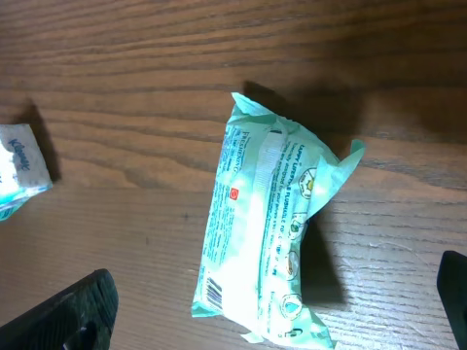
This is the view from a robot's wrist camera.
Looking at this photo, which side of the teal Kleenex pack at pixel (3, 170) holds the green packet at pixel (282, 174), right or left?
right
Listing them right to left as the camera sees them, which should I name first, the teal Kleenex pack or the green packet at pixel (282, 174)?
the green packet
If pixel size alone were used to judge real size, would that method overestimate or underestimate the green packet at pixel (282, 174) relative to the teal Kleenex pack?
overestimate
